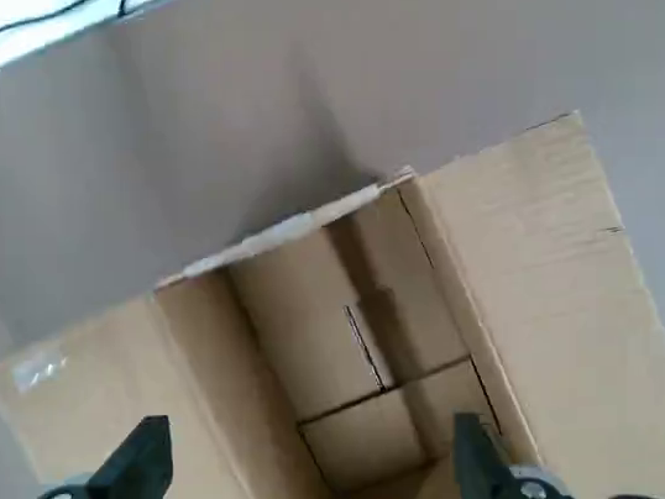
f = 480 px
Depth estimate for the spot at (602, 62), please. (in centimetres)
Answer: ~52.3 centimeters
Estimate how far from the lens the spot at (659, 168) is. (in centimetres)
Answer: ~53.0 centimeters
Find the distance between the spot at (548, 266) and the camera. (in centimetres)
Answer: ~32.1 centimeters
